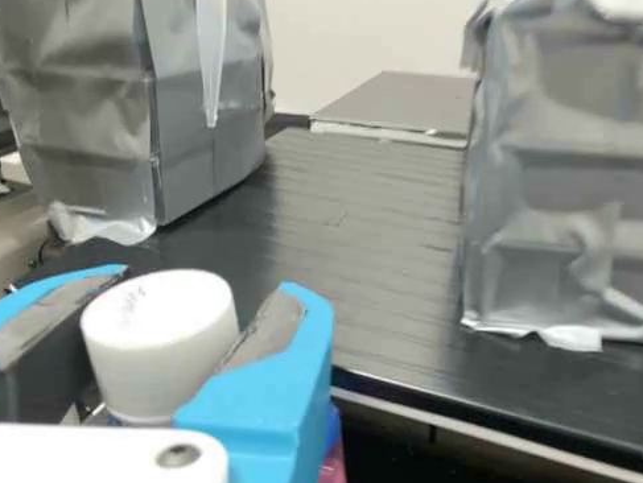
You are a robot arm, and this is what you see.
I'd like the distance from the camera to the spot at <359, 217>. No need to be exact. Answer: 12 inches
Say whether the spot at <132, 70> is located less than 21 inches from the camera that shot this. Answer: yes
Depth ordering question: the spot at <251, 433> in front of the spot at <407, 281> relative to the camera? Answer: yes
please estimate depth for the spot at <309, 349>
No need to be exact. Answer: 4 inches
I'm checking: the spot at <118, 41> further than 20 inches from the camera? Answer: no
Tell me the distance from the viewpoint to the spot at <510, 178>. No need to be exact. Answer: 8 inches
